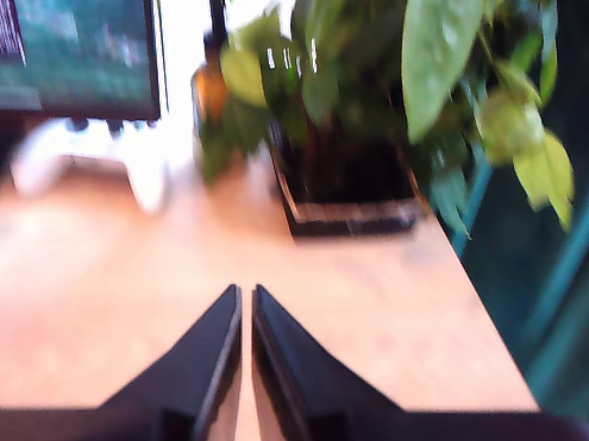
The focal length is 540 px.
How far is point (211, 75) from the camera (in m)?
0.514
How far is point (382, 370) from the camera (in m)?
0.410
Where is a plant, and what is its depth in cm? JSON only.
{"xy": [408, 42], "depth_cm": 31.0}
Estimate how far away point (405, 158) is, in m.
0.539
